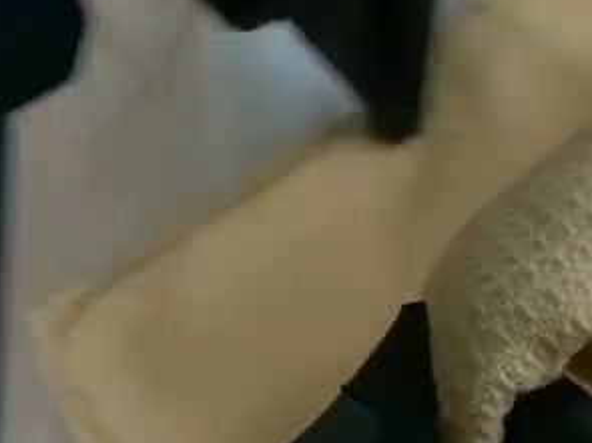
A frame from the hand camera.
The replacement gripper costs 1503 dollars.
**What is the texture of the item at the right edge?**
Bumpy, woven-looking

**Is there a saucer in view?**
No, there isn't.

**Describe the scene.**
A blurry close-up shows a smooth, pale yellow-tan piece of what looks like fabric lying on a greyish surface. A textured, cream-coloured cloth-like item is at the right, and dark gripper-like parts show at the top and bottom.

**the depth at the spot at (273, 225)? I need it in cm.**
18.3cm

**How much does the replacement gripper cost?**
1503 dollars

